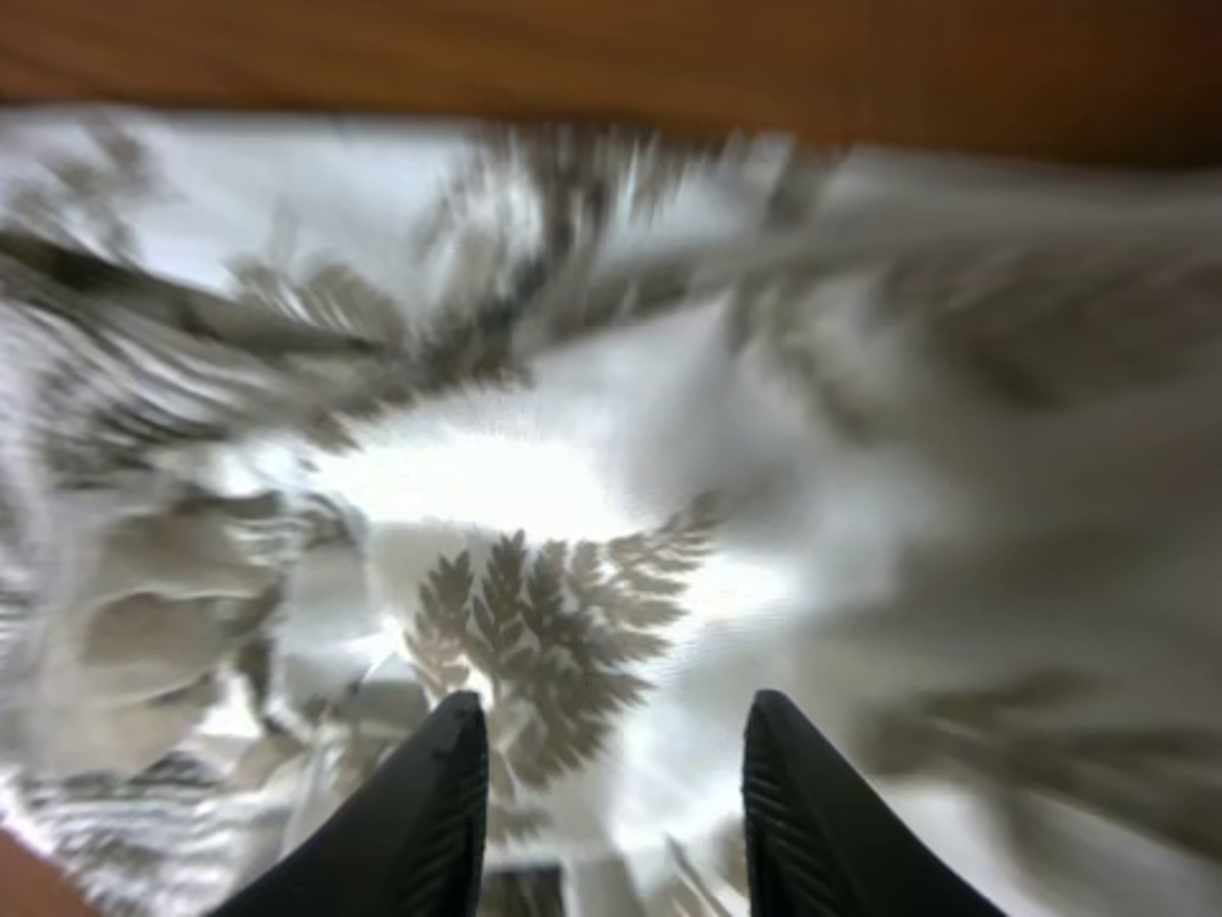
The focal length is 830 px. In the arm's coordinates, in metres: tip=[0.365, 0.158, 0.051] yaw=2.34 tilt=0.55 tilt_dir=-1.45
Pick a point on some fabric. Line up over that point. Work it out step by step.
Fabric: pixel (365, 319)
Where the gripper would land: (771, 609)
Offset right in the picture ≈ -0.095 m
Offset up in the picture ≈ 0.054 m
Picture right, in the arm's axes = (cos(yaw), sin(yaw)) = (cos(2.34), sin(2.34)) = (-0.696, 0.718)
Picture up, in the arm's axes = (-sin(yaw), cos(yaw)) = (-0.718, -0.696)
Move = offset right × picture right + offset up × picture up = -0.095 × (-0.696, 0.718) + 0.054 × (-0.718, -0.696) = (0.027, -0.106) m
Target = tip + move = (0.365, 0.158) + (0.027, -0.106) = (0.392, 0.052) m
Distance to move = √(0.027² + (-0.106)²) = 0.109 m
Already lined up (within 0.02 m)? 0.109 ≥ 0.02, so no
